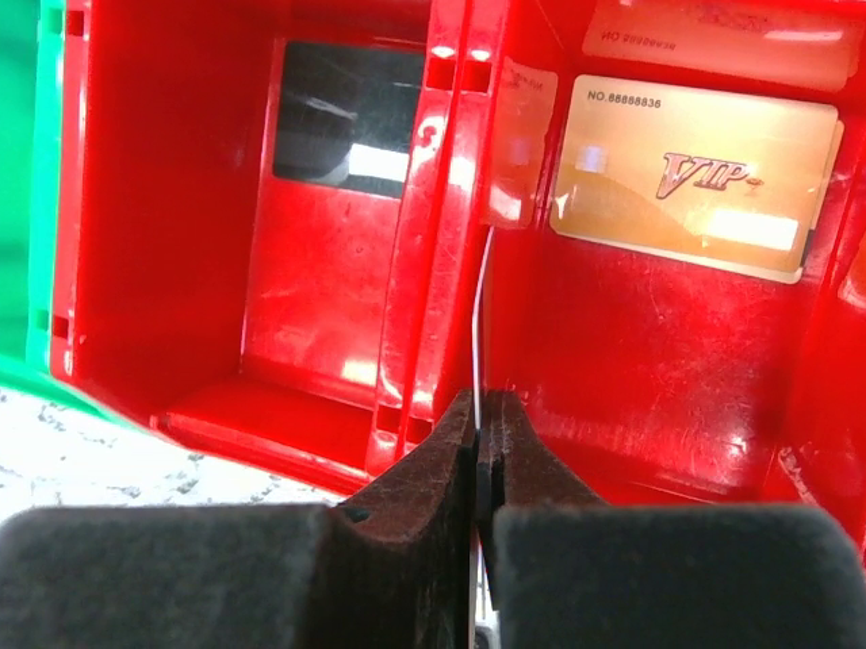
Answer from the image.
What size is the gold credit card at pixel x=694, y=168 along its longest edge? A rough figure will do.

Roughly 86 millimetres.

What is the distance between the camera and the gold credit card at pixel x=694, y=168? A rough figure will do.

195 millimetres or so.

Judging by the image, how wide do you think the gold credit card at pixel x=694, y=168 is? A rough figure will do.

I'd say 55 millimetres.

